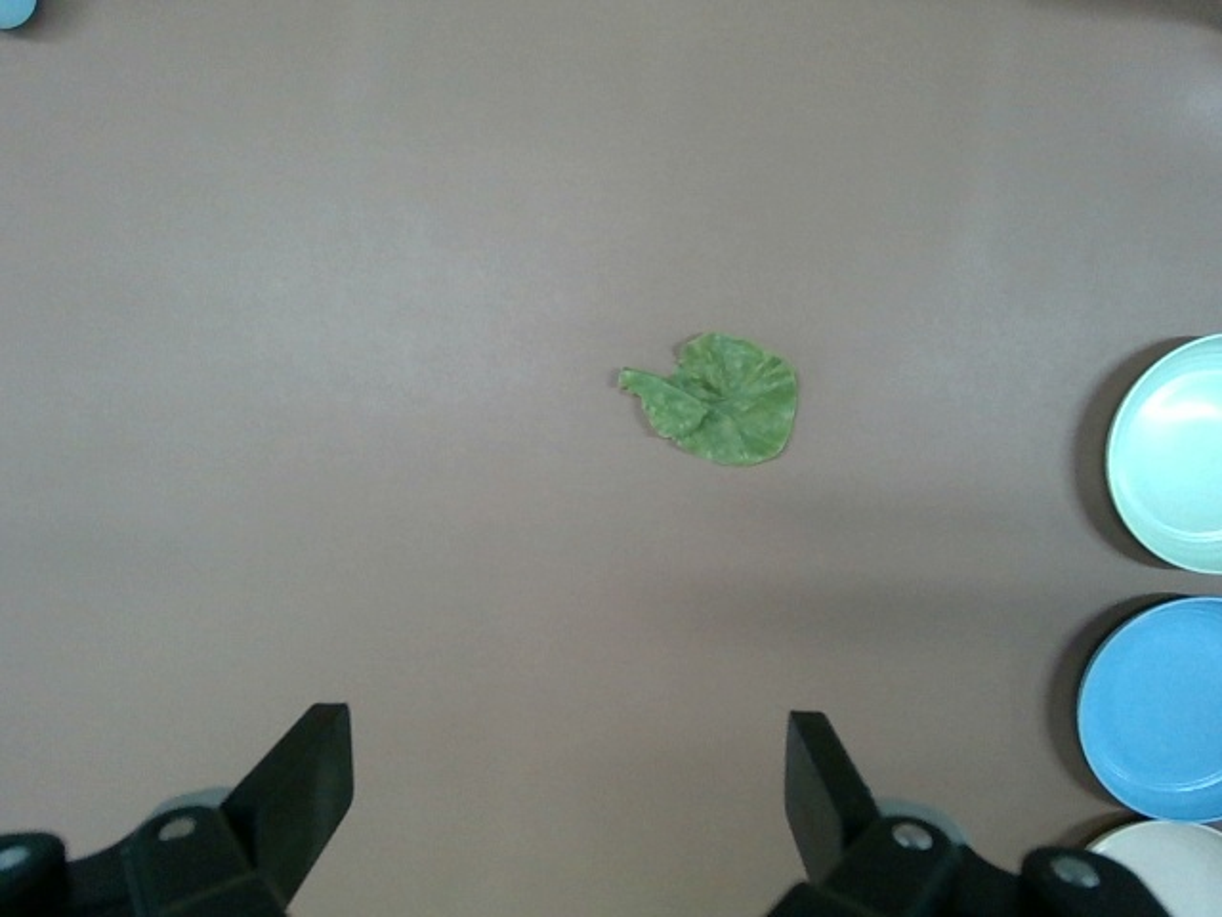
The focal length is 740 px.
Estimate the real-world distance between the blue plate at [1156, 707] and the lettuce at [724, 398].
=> 18.2 in
